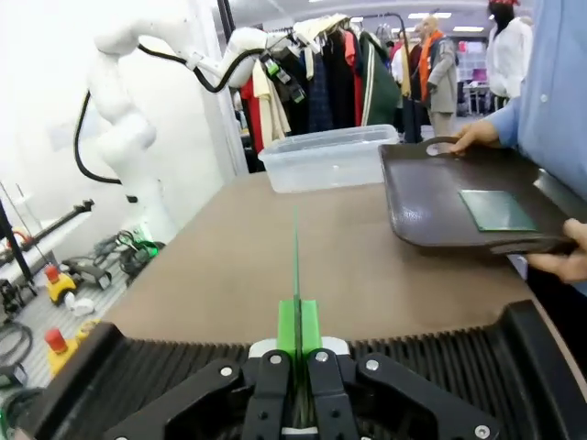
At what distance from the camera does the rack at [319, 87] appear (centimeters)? Approximately 176.4 cm.
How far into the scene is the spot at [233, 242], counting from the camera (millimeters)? About 595 mm.
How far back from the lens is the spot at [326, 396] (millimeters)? Close to 86 mm.
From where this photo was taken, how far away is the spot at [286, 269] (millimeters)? Looks like 479 mm.
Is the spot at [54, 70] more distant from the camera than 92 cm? yes
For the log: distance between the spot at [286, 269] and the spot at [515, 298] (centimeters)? I'd say 31.3 cm.
